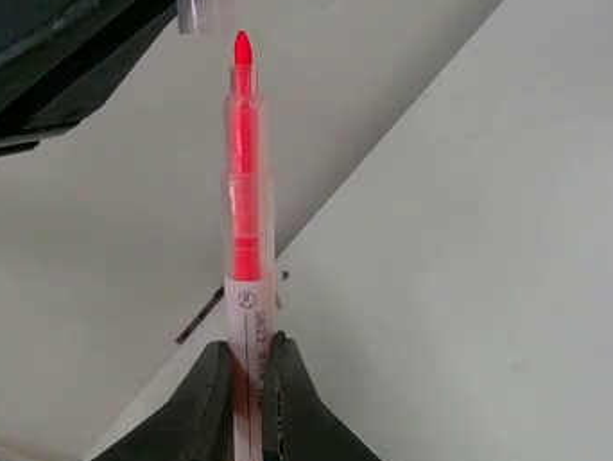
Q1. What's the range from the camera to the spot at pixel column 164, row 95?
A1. around 601 millimetres

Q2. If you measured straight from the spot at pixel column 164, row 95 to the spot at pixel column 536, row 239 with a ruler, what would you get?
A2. around 326 millimetres

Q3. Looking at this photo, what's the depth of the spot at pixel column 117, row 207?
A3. around 639 millimetres

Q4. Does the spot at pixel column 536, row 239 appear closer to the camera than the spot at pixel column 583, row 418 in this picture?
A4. no

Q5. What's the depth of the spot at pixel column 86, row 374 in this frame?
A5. around 719 millimetres

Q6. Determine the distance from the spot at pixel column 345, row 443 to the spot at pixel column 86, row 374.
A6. around 682 millimetres

